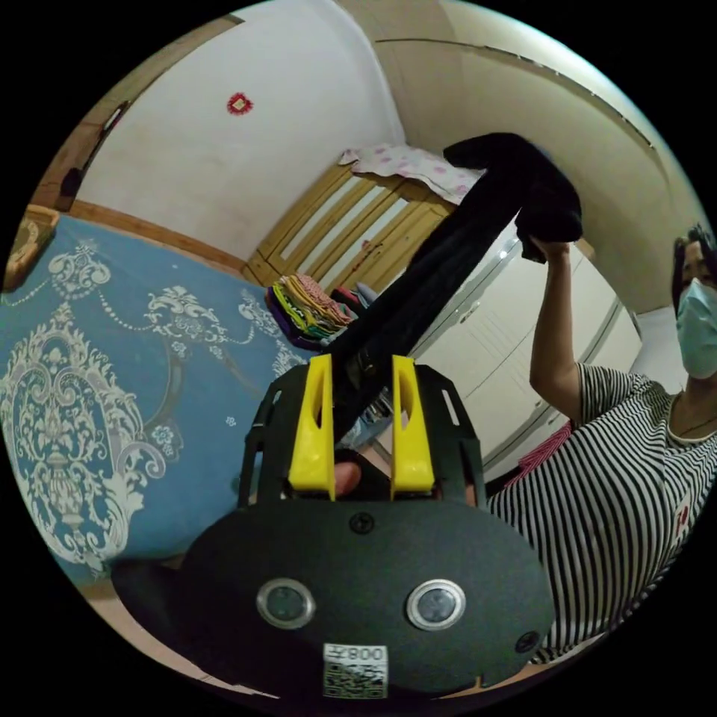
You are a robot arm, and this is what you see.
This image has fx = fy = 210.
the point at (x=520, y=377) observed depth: 1.6 metres
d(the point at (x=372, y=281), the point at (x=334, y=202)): 1.5 metres
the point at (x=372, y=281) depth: 2.2 metres
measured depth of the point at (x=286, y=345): 1.0 metres
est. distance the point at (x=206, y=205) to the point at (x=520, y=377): 4.0 metres
